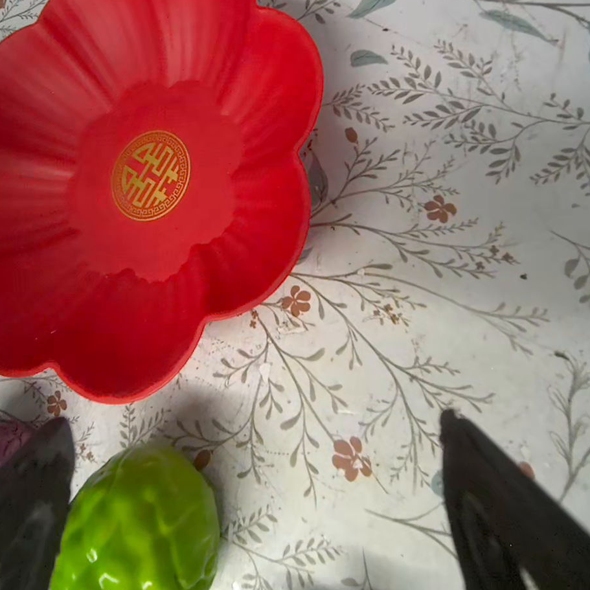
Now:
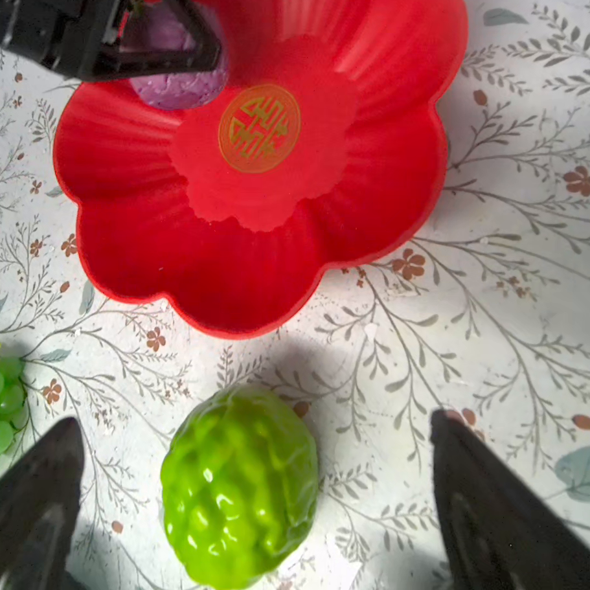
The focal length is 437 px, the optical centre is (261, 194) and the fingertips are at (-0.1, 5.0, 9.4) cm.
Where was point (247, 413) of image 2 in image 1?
[136, 479]
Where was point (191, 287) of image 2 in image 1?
[81, 350]
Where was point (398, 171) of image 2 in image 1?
[274, 212]
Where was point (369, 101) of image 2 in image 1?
[252, 143]
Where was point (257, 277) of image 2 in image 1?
[152, 329]
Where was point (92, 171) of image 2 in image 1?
out of view
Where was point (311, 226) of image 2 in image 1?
[203, 271]
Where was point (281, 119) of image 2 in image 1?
[171, 165]
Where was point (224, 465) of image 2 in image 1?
[108, 542]
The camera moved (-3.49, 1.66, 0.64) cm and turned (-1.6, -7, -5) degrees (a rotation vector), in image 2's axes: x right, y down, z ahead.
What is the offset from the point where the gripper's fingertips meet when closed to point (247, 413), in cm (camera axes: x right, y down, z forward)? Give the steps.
Match in image 1: (136, 479)
Lens distortion: small
With the camera's turn undone = (136, 479) rotated by (1.6, 7, 5) degrees = (171, 445)
Parallax in x = 171 - 247 = -76 px
Pixels from centre = 171 - 261 = -90 px
Depth = (focal length * move right - pixels from centre * move ahead) / parallax = (437 * (-3.49) - (-90) * 0.64) / (-76) = (-1525.13 - (-57.6)) / (-76) = -1467.53 / (-76) = 19.3 cm
Right of the camera ≈ -0.6 cm
Down from the camera ≈ 9.0 cm
Offset = (right, down, depth) - fingertips = (-0.6, 9.0, 19.3) - (-0.1, 5.0, 9.4) = (-0.5, 4.0, 9.9) cm
Would closing now pinch that exact spot? no
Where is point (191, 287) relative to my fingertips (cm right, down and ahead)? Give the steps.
Match in image 1: (81, 350)
Lens distortion: small
With the camera's turn undone = (81, 350) rotated by (1.6, 7, 5) degrees = (130, 317)
Parallax in x = 130 - 191 = -61 px
Pixels from centre = 130 - 261 = -131 px
Depth = (focal length * move right - pixels from centre * move ahead) / parallax = (437 * (-3.49) - (-131) * 0.64) / (-61) = (-1525.13 - (-83.84)) / (-61) = -1441.29 / (-61) = 23.6 cm
Right of the camera ≈ -3.8 cm
Down from the camera ≈ 4.7 cm
Offset = (right, down, depth) - fingertips = (-3.8, 4.7, 23.6) - (-0.1, 5.0, 9.4) = (-3.7, -0.3, 14.2) cm
Would closing now pinch that exact spot? no
